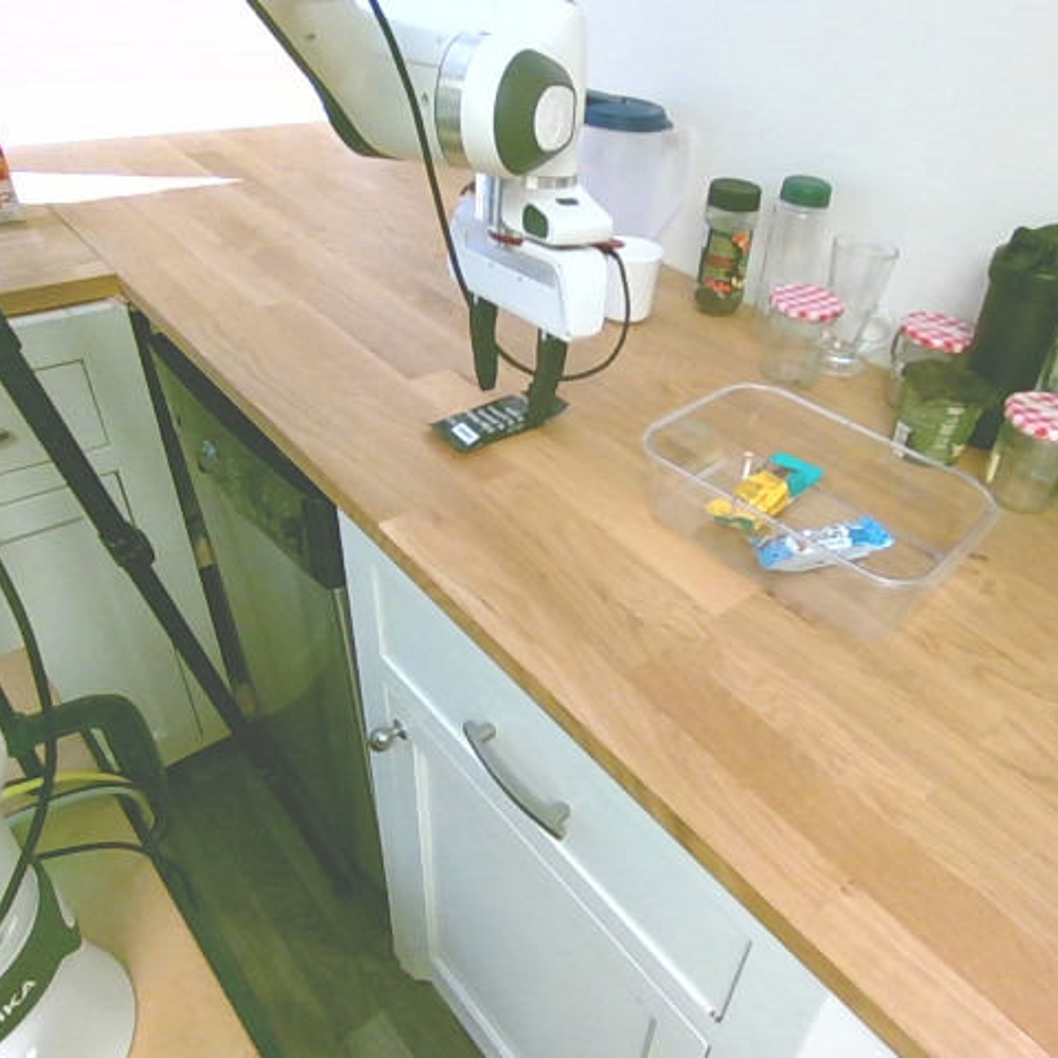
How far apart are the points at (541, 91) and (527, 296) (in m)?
0.187
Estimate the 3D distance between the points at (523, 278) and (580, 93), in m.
0.155
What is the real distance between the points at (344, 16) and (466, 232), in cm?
24.8
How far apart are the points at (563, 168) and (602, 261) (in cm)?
8.1
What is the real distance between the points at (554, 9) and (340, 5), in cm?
16.4
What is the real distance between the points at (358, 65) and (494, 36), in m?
0.098
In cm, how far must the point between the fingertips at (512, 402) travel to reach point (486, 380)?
4.1
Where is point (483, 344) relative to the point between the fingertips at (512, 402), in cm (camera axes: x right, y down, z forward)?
-2.7, -5.6, -0.6
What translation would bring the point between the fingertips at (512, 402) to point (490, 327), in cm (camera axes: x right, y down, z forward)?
-2.0, -7.2, -1.1
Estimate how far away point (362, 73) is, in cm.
60.7
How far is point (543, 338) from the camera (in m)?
0.770
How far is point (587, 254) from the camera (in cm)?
71.6
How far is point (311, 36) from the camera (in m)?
0.547
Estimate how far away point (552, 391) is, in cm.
80.8
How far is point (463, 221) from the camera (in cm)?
80.2
